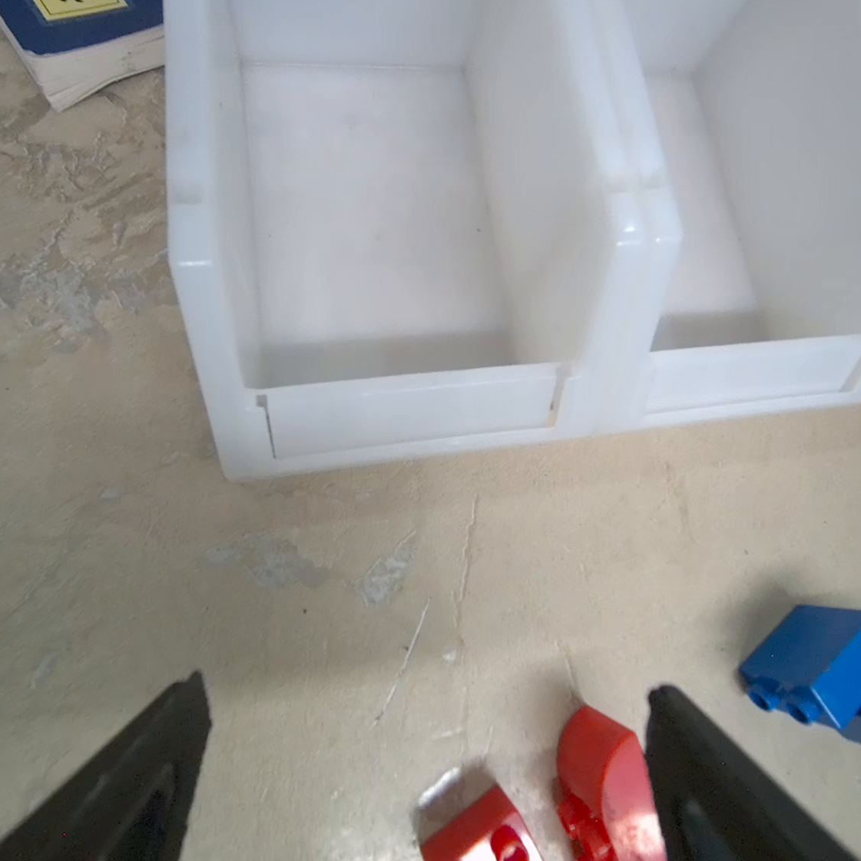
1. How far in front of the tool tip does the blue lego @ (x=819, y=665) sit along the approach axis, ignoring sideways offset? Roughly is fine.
6 centimetres
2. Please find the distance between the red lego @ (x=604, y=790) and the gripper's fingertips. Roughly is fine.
9 centimetres
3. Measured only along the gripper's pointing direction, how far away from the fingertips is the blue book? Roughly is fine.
17 centimetres
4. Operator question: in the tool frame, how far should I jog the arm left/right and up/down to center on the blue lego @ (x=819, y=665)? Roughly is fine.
right by 13 centimetres, down by 6 centimetres
